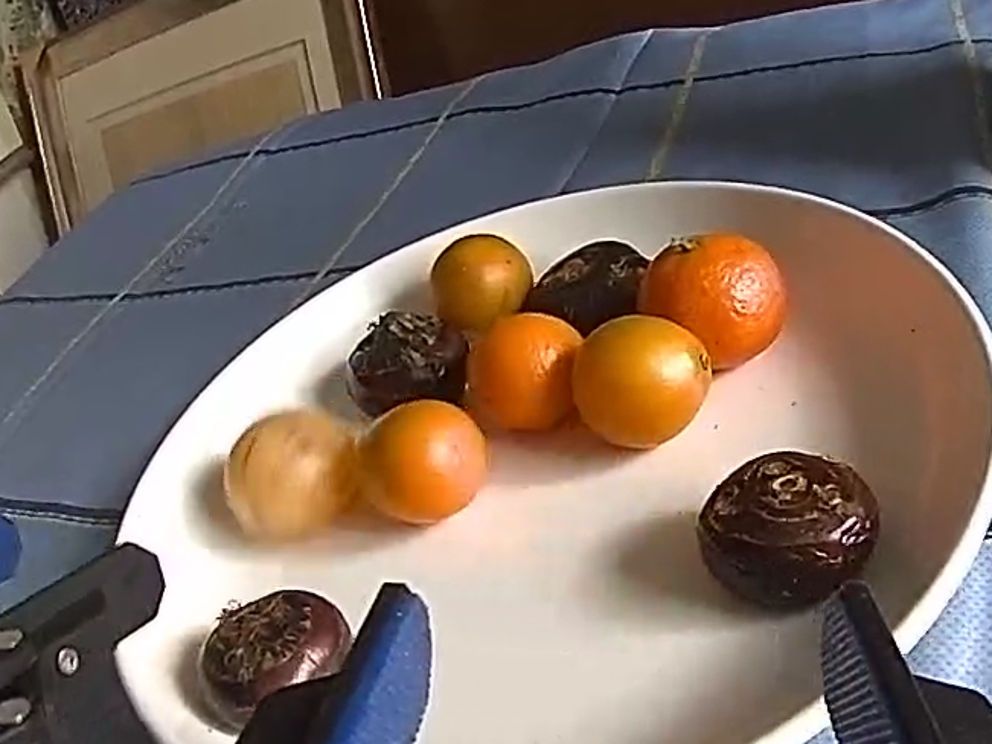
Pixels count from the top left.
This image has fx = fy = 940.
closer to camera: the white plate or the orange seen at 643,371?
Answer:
the white plate
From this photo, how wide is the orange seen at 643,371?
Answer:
about 3.7 cm
